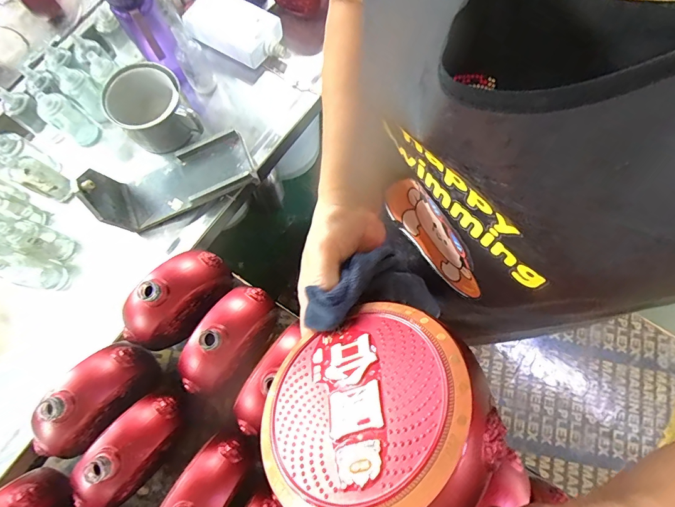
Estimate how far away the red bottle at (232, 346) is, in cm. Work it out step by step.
Endpoints: (267, 294), (182, 383)
Physical size ~ 14.2 cm
Apparent size = sqrt((267 - 182)**2 + (383 - 294)**2) = 123 px
Focal length ~ 380 px
Depth = focal length * physical size / apparent size = 380 * 14.2 / 123 = 43.9 cm
